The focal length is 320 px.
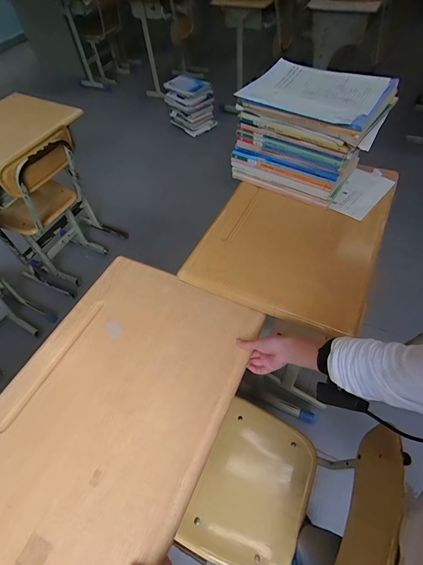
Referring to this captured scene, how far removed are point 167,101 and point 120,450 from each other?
2545 mm

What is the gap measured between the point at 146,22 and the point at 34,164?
5.890 ft

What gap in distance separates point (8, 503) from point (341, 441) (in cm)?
102.2

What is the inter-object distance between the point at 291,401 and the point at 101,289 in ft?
2.994

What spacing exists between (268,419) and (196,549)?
33.1 cm

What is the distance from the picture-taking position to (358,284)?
74.9cm

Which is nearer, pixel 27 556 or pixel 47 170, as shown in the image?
pixel 27 556

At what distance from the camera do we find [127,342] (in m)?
0.662

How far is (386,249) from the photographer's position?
0.761 m

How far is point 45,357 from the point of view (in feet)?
2.187

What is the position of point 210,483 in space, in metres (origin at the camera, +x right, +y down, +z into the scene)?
(-0.002, 0.493, 0.782)

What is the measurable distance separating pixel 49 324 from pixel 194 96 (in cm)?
176.2

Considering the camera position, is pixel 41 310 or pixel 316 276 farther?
pixel 41 310

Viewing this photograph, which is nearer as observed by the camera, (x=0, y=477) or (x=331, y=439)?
(x=0, y=477)

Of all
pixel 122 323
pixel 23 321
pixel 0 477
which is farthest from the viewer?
pixel 23 321

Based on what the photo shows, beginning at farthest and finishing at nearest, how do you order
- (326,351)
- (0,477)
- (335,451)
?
(335,451)
(0,477)
(326,351)

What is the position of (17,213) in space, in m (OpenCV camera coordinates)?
(-0.823, -0.293, 1.346)

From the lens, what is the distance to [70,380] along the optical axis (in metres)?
0.622

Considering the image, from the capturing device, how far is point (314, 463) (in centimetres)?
80.2

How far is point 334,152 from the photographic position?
71.4 cm

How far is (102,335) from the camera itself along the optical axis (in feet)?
2.218

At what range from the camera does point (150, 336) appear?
667mm

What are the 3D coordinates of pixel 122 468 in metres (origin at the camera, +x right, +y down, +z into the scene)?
(-0.148, 0.306, 0.526)
